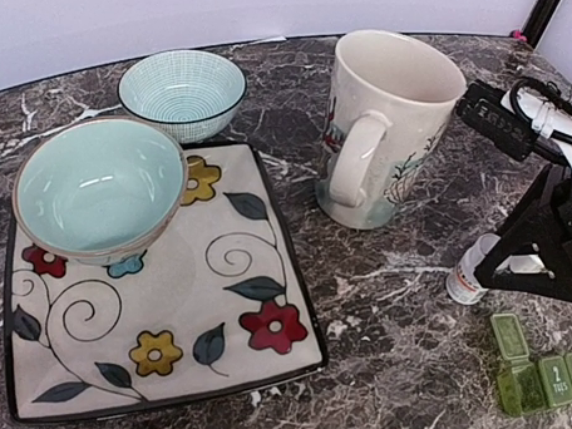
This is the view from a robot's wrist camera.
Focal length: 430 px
For the surface at (x=307, y=80) versus the surface at (x=534, y=213), the deeper object is the surface at (x=307, y=80).
The surface at (x=266, y=393) has a depth from the camera of 26.1 cm.
The picture puts the surface at (x=424, y=422) at a depth of 26.0 cm.
Looking through the camera, the surface at (x=84, y=279) is about 28.1 cm away.
The picture puts the surface at (x=8, y=196) at a depth of 32.7 cm.
